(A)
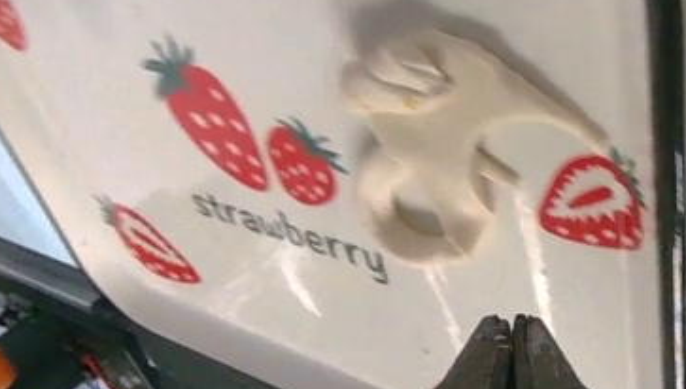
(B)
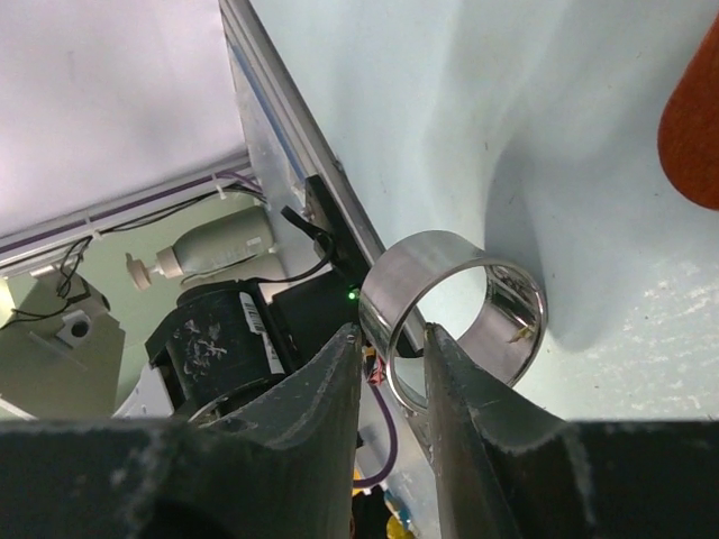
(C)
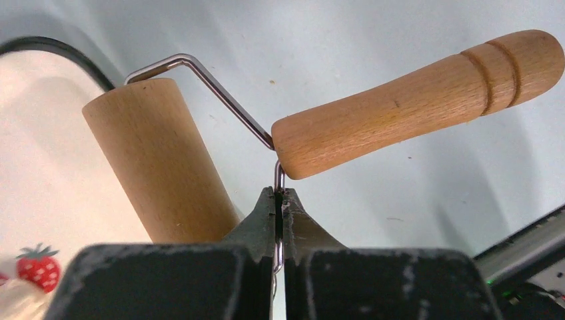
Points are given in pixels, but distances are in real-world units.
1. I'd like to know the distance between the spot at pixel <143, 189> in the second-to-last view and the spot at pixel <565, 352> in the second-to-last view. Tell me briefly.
Around 61.0 cm.
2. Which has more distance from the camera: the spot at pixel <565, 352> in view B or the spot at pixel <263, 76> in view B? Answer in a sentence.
I think the spot at pixel <263, 76> in view B.
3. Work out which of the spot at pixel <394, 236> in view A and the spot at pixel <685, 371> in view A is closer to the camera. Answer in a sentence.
The spot at pixel <685, 371> in view A is closest.
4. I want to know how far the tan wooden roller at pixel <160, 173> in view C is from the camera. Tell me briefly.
Close to 11.1 cm.
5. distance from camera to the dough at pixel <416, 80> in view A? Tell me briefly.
21.6 cm or so.
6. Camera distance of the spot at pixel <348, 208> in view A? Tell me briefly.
Somewhere near 29.7 cm.
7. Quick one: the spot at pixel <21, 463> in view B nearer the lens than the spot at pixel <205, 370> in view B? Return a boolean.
True
